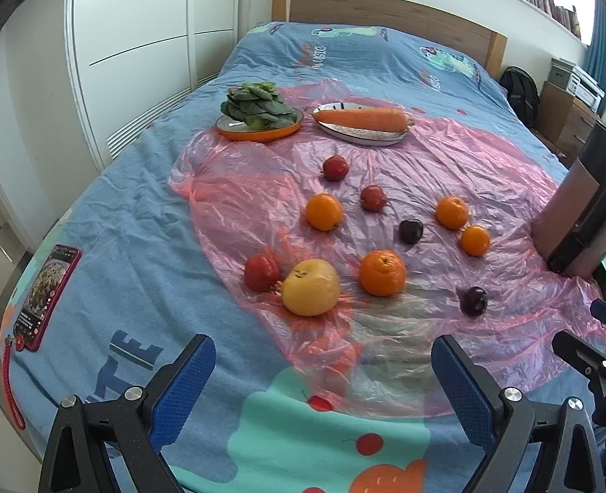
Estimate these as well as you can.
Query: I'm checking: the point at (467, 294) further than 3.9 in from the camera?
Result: Yes
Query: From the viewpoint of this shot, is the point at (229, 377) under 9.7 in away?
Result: Yes
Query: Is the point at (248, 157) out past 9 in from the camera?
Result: Yes
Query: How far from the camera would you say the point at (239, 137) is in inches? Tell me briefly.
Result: The point at (239, 137) is at a depth of 16.8 in.
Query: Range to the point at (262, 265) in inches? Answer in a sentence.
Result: The distance from the camera to the point at (262, 265) comes out to 9.3 in.
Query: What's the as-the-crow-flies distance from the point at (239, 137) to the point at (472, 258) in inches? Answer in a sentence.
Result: The 3D distance between the point at (239, 137) and the point at (472, 258) comes to 15.9 in.
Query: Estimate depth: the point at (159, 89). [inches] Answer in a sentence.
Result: Seen from the camera, the point at (159, 89) lies at a depth of 35.4 in.
